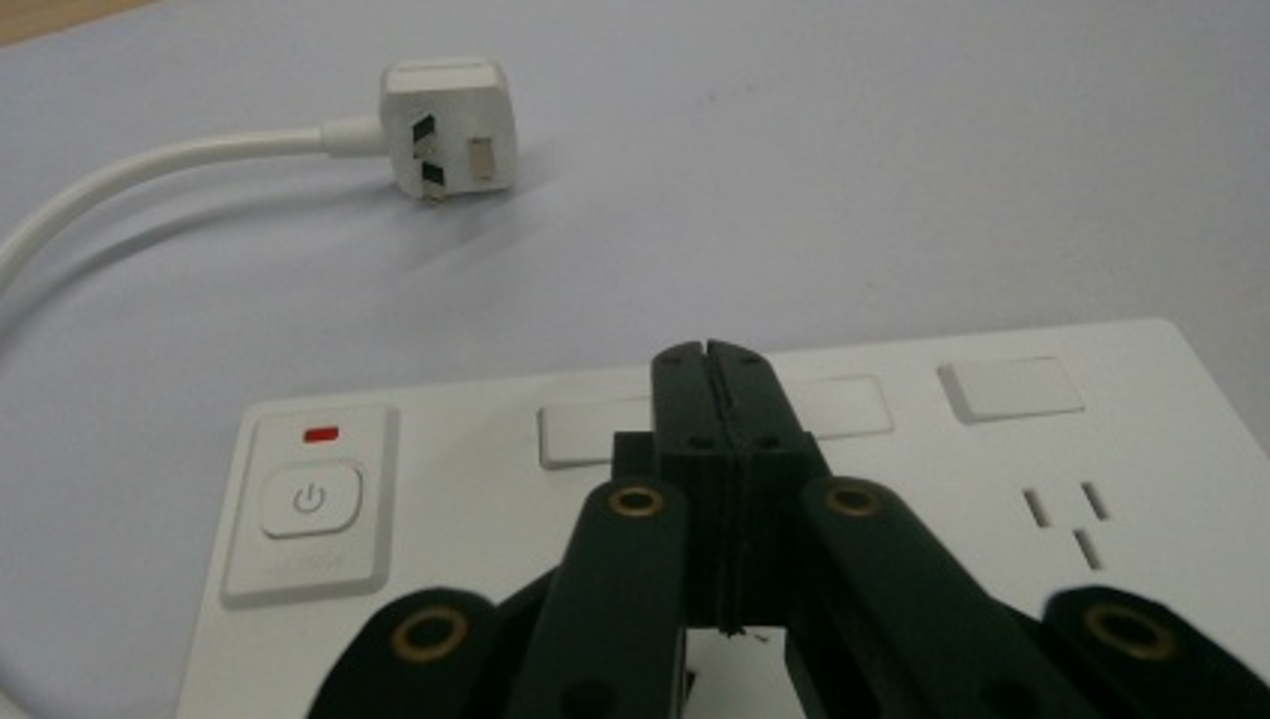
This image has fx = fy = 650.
left or right: which way does the white power strip go to reach the plug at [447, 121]? Left
If the gripper fingers can only open to 20 mm, is the plug too wide to fit between them? Reply YES or NO. YES
To place the white power strip at the plug, would a person move it down or up in the picture? Up
